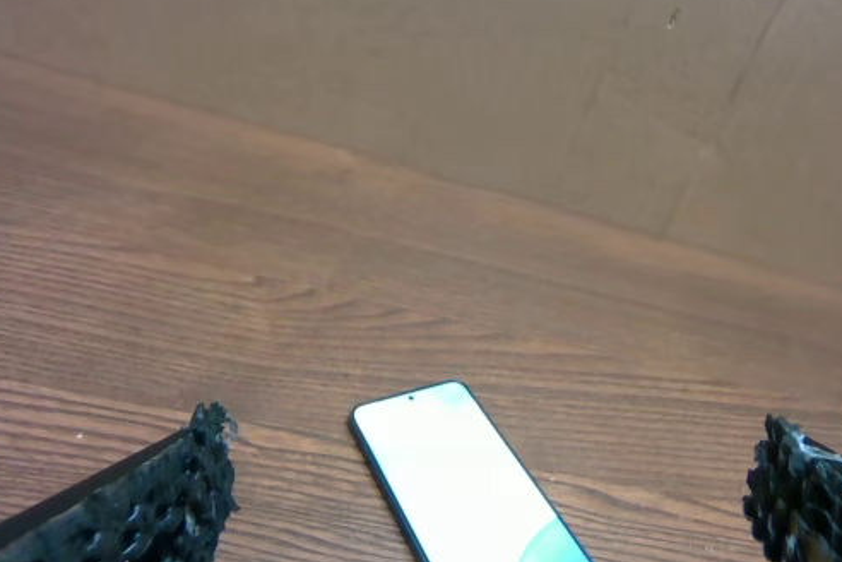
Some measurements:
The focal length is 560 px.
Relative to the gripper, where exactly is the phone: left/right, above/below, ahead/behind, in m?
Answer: 0.011 m to the left, 0.162 m down and 0.118 m forward, gripper frame.
